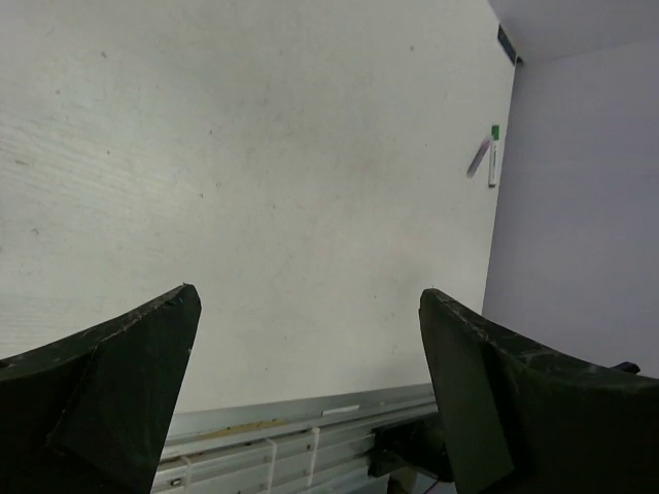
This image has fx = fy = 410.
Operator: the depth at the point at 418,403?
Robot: 66.0 cm.
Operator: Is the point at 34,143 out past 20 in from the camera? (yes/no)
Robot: No.
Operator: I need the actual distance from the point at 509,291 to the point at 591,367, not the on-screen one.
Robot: 84.9 cm.
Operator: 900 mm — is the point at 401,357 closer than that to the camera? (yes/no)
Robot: Yes.
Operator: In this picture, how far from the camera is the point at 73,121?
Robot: 27.3 cm.
